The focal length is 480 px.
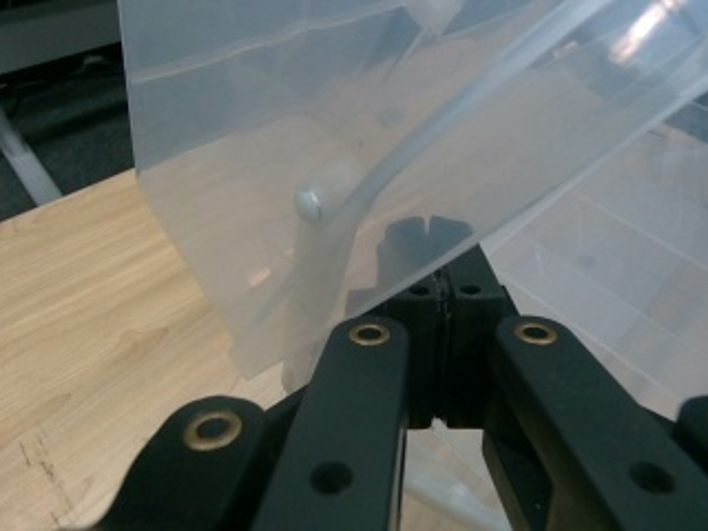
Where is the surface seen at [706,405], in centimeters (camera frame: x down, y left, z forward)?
(1.8, -4.6, 6.0)

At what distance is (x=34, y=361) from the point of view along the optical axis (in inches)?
12.67

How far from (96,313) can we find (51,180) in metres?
1.341

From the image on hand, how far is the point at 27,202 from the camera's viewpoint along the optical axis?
138.8cm

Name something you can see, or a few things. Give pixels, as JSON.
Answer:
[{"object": "translucent lid", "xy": [361, 133]}]

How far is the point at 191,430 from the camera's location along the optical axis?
62mm

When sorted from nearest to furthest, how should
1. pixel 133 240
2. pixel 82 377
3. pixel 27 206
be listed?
pixel 82 377 < pixel 133 240 < pixel 27 206

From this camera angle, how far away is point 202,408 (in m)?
0.066

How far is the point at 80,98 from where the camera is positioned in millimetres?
1760

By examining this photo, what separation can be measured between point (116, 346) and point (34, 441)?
6.8 centimetres

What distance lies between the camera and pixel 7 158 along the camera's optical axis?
147.9 cm

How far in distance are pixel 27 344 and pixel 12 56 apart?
55.60 inches

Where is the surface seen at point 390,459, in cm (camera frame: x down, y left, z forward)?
(2.2, -0.4, 5.4)

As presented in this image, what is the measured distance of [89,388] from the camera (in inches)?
12.17

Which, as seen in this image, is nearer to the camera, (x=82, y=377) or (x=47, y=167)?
(x=82, y=377)

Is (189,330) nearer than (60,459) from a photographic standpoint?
No

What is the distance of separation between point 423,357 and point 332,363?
0.022 meters

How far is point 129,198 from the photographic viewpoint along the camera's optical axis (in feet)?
1.404
